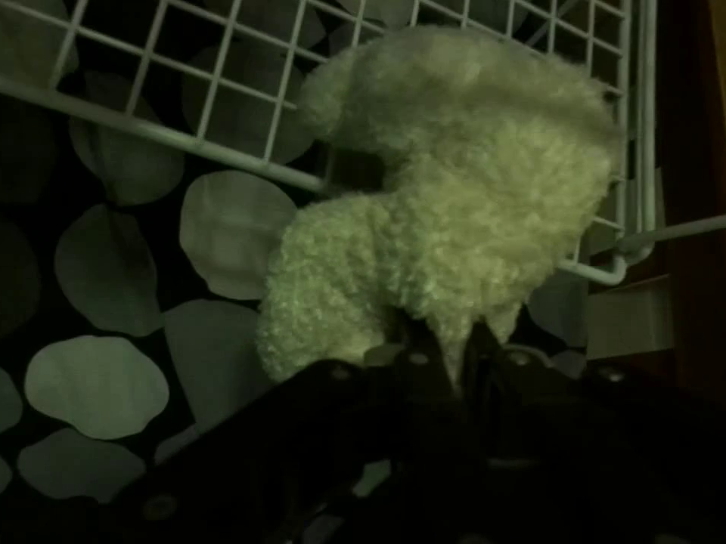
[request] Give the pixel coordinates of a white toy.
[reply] (480, 173)
